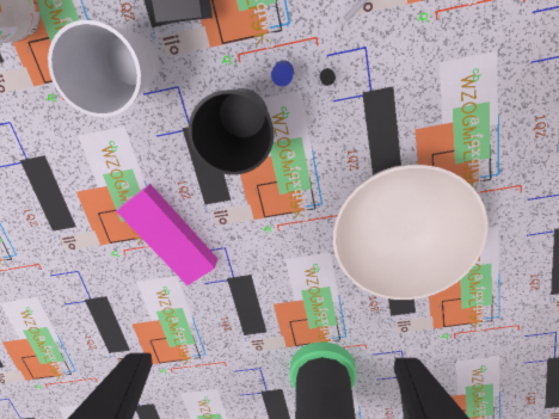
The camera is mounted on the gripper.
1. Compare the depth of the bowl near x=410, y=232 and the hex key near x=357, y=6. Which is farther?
the bowl
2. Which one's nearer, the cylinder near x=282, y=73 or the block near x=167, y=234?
the cylinder
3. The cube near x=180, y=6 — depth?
15.1 in
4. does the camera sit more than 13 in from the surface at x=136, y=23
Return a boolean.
true
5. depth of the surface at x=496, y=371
23.3 in
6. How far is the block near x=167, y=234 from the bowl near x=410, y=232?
11.1 in
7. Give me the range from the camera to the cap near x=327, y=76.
17.0 in
